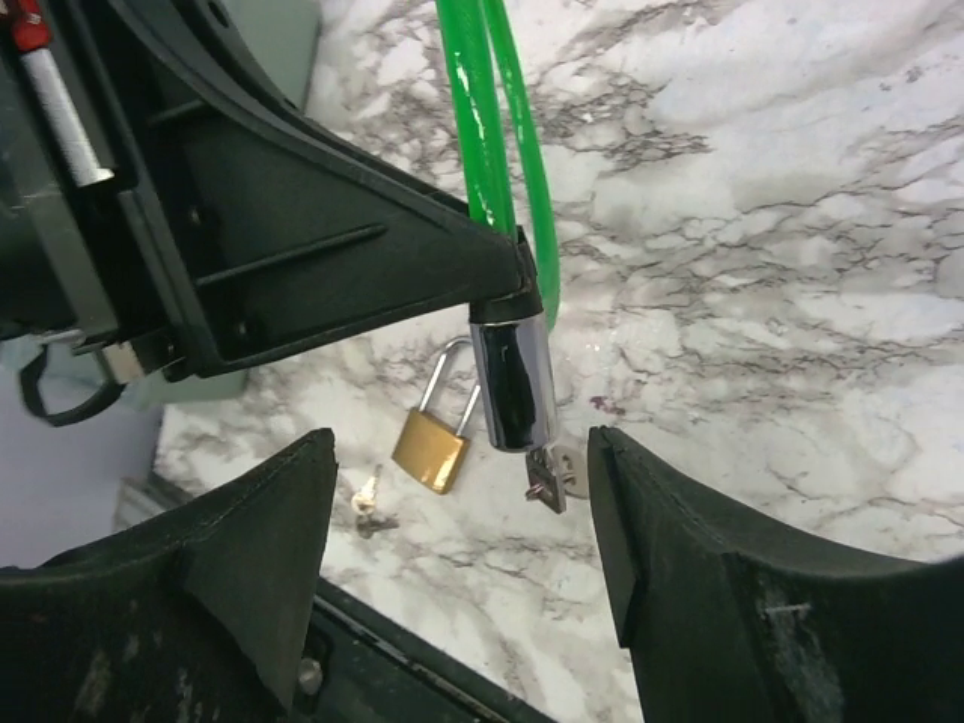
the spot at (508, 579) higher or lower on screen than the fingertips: lower
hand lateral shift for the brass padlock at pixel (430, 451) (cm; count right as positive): -4
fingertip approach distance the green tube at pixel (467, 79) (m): 0.07
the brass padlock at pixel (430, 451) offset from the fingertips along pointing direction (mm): 155
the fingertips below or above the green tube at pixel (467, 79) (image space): below
